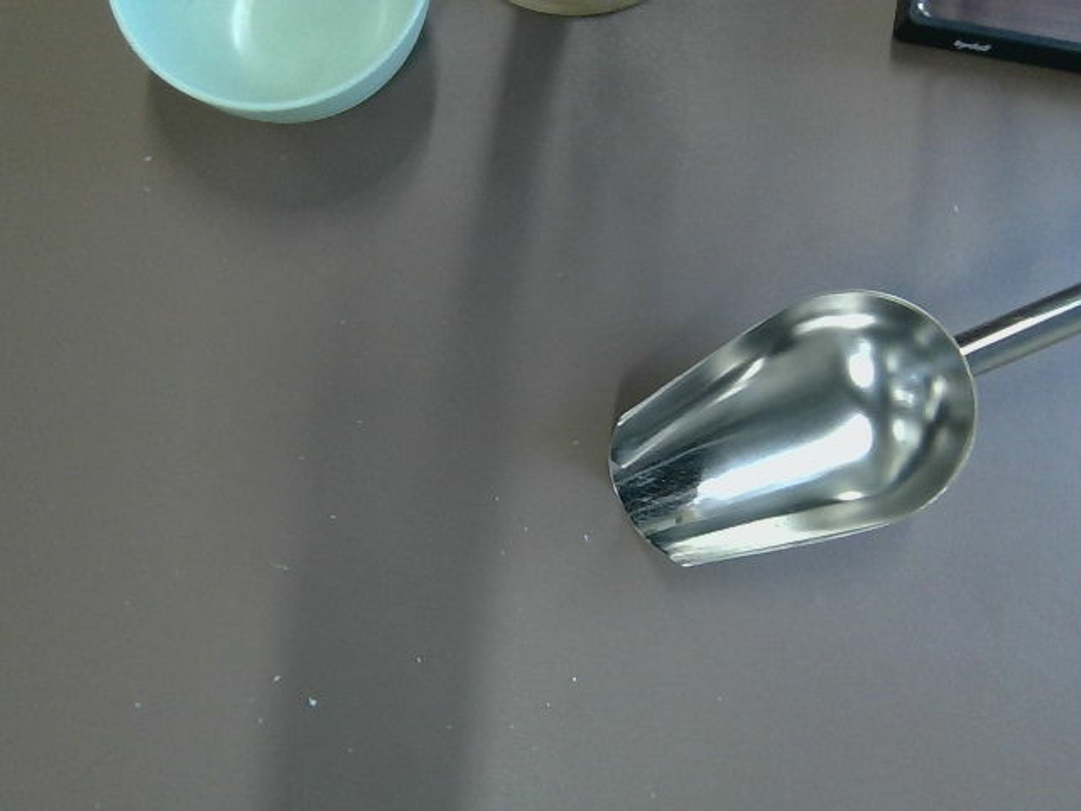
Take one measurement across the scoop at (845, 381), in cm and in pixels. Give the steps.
Physical size ≈ 10.3 cm
Edge pixels: (826, 294), (877, 526)
Size in pixels = √((877 − 826)² + (526 − 294)²) = 238 px
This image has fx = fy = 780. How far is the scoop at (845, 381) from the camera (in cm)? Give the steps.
Depth = focal length × physical size / size in pixels = 780 × 10.3 / 238 = 33.8 cm
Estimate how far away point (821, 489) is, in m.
0.340
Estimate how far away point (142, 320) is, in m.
0.364
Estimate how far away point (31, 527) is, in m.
0.359
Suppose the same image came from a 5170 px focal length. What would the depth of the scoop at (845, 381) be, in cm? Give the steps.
Depth = focal length × physical size / size in pixels = 5170 × 10.3 / 238 = 223.7 cm
